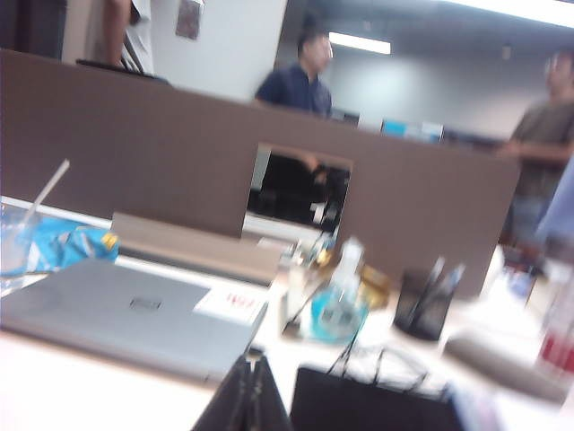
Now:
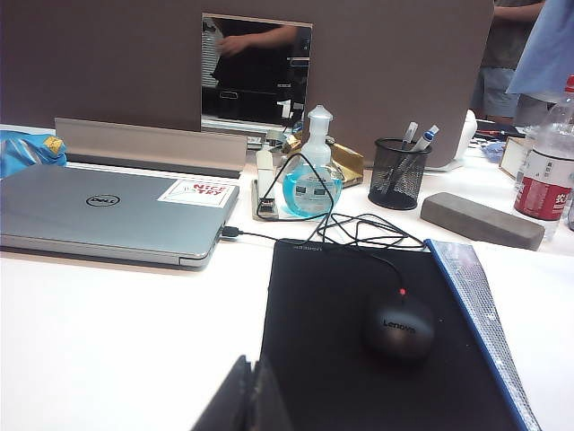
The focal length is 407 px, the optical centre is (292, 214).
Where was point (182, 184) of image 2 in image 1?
[217, 294]
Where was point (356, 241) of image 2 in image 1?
[377, 377]
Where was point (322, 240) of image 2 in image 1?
[343, 371]
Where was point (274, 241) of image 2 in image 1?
[298, 364]
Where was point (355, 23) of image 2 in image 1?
[391, 162]
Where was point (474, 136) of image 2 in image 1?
[503, 266]
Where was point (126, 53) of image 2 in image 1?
[187, 165]
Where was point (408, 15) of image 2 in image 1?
[440, 161]
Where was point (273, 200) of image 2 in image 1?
[300, 320]
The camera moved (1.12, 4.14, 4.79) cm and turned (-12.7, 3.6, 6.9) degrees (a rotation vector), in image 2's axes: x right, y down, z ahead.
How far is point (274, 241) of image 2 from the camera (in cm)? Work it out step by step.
In image 1: (298, 364)
Lens distortion: small
With the camera's turn undone = (298, 364) rotated by (12.7, -3.6, -6.9) degrees = (285, 268)
Shift in y = 268 − 241 = 27 px
Pixels from centre = 268 − 214 = 54 px
Depth = (focal length × move down − pixels from centre × move ahead) / shift = (407 × 4.14 − 54 × 4.79) / 27 = (1684.98 − 258.66) / 27 = 1426.32 / 27 = 52.8 cm
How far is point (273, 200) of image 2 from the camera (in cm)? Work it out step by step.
In image 1: (300, 320)
Lens distortion: small
With the camera's turn undone = (300, 320) rotated by (12.7, -3.6, -6.9) degrees = (281, 228)
Shift in y = 228 − 200 = 28 px
Pixels from centre = 228 − 214 = 14 px
Depth = (focal length × move down − pixels from centre × move ahead) / shift = (407 × 4.14 − 14 × 4.79) / 28 = (1684.98 − 67.06) / 28 = 1617.92 / 28 = 57.8 cm
